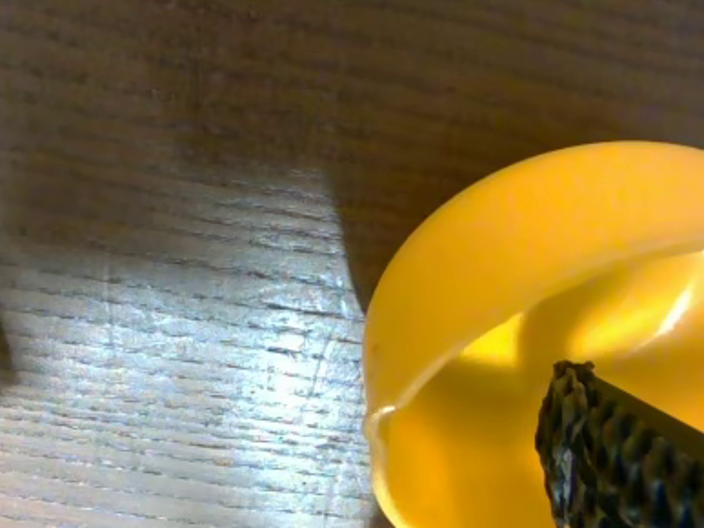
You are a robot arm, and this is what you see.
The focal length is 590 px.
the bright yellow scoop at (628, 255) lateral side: right
